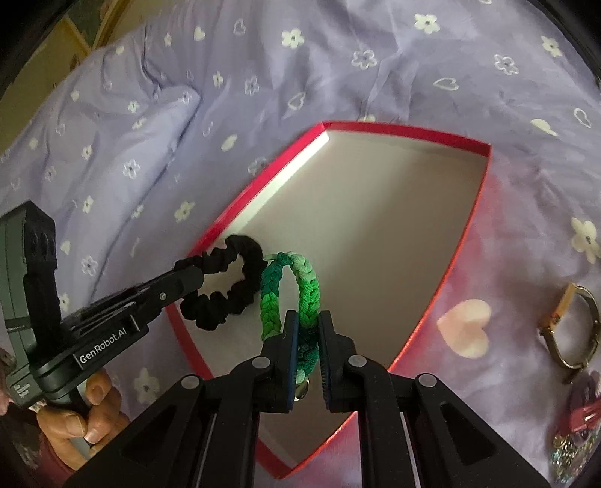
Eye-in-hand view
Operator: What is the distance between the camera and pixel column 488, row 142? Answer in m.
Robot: ~0.156 meters
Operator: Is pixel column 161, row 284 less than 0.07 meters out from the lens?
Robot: No
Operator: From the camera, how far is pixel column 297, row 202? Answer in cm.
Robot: ~23.4 centimeters
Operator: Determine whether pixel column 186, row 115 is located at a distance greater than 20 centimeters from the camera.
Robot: Yes
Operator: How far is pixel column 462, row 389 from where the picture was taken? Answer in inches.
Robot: ~3.5 inches
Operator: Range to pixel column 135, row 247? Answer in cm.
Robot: ~34.6 centimeters
